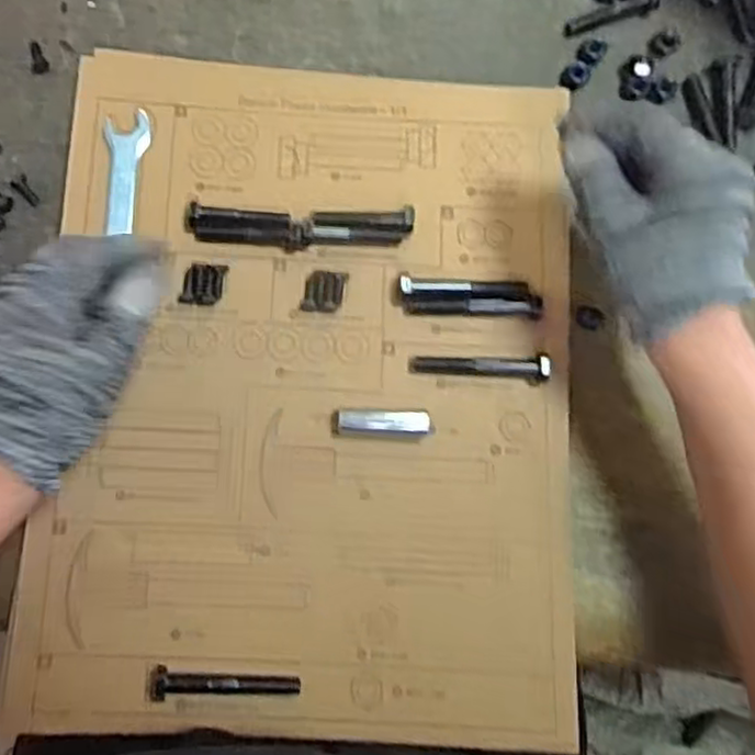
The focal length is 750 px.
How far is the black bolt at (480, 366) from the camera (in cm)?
42.8
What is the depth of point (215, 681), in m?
0.38
